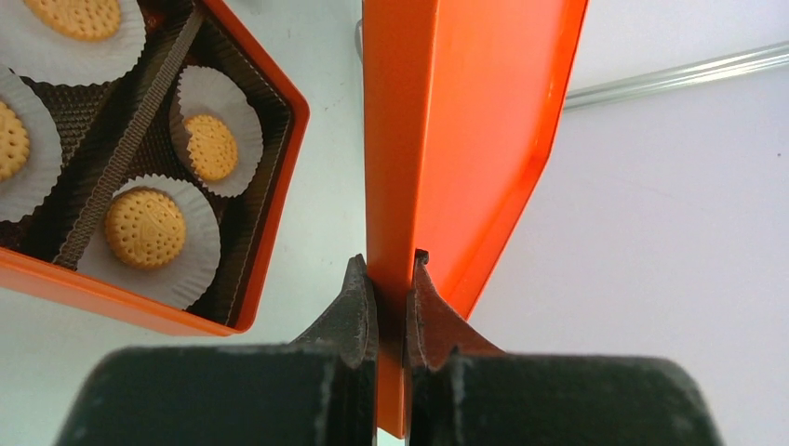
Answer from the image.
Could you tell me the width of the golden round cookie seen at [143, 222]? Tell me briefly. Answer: 46 millimeters
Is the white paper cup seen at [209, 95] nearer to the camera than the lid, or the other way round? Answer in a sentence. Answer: The lid is the nearer one.
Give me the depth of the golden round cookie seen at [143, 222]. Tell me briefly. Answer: About 241 millimeters.
